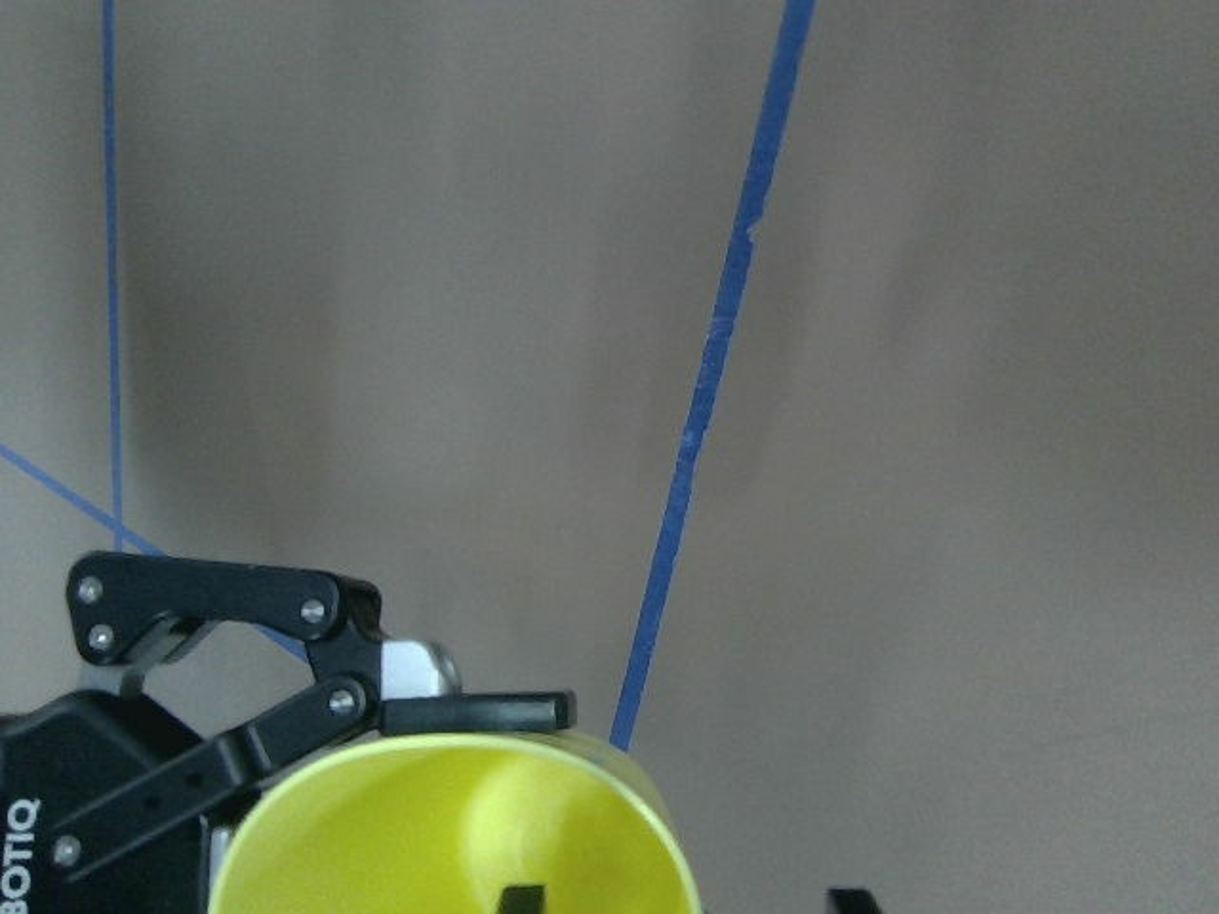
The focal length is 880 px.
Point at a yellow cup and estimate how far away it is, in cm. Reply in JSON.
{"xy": [408, 823], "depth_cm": 19.2}
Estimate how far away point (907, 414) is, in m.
0.297
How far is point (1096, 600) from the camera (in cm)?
27.9
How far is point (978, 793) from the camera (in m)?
0.315
